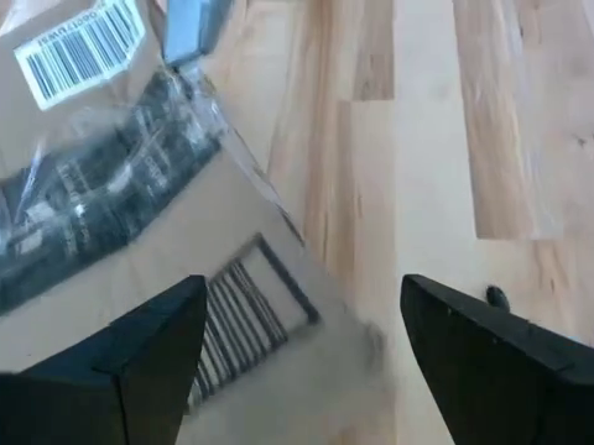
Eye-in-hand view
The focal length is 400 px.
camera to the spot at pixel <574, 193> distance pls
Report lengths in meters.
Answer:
0.247 meters
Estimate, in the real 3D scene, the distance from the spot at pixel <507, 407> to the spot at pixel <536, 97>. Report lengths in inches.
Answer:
10.6 inches
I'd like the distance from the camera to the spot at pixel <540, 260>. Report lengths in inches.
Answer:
9.2 inches
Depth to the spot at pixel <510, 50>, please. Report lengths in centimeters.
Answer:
30.0 centimeters
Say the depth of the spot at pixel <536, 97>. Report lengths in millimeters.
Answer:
279 millimeters
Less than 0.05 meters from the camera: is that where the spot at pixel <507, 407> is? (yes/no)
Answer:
no
